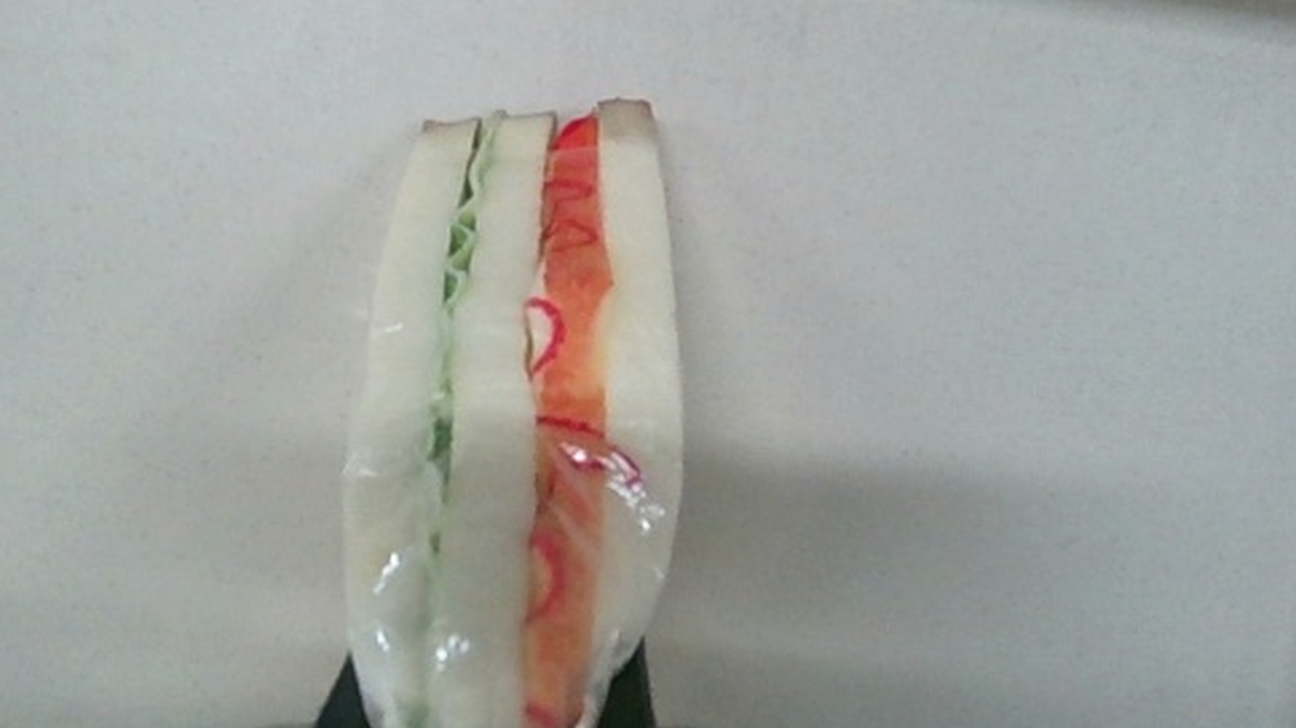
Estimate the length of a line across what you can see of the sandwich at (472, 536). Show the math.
True span ≈ 4.3 cm
Edge pixels: (344, 536), (673, 536)
Apparent span = 673 − 344 = 329 px
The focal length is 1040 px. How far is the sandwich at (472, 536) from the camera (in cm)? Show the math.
Depth = focal length × true span ÷ apparent span = 1040 × 4.3 ÷ 329 = 13.6 cm
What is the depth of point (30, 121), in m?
0.205
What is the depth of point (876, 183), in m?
0.216
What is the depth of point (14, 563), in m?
0.211
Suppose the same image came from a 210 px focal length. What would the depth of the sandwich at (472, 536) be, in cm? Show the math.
Depth = focal length × true span ÷ apparent span = 210 × 4.3 ÷ 329 = 2.7 cm
